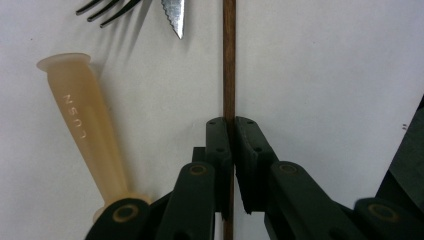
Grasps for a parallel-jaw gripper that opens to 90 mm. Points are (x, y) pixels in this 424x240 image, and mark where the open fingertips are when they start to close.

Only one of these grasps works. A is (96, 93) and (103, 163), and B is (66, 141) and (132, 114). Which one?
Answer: B

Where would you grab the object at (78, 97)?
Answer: [[63, 143], [135, 118]]

